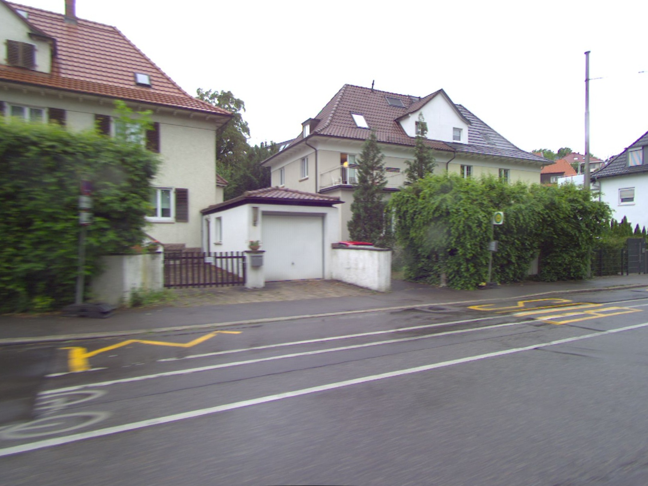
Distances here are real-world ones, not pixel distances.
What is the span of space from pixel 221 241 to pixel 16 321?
29.5 feet

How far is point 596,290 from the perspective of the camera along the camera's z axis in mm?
13652

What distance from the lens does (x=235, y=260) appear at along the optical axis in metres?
14.2

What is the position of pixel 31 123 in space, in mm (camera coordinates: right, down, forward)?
(-5646, -2214, 7545)

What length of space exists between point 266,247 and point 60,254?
278 inches

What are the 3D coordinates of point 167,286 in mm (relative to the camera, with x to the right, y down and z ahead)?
(-4672, 1260, 11757)

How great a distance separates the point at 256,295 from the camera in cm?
1039

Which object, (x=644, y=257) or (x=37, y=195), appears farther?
(x=644, y=257)

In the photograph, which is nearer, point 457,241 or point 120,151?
point 120,151

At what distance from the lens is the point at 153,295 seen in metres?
10.2

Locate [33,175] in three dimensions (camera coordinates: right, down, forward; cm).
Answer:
(-542, -121, 727)

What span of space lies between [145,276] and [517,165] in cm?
2792

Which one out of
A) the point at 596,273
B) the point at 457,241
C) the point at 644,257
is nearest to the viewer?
the point at 457,241

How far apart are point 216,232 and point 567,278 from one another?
14.9m

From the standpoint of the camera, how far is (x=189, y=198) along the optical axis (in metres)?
18.8

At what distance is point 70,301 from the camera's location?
7.83 metres

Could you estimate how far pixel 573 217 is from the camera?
1687cm

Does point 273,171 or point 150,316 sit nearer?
point 150,316

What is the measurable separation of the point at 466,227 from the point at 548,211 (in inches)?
170

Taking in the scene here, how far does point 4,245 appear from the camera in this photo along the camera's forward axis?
23.6 feet

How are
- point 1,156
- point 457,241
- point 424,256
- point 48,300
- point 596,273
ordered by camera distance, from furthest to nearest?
point 596,273 > point 424,256 > point 457,241 > point 48,300 > point 1,156

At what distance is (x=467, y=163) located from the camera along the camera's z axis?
27.8 m

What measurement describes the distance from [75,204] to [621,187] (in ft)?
136
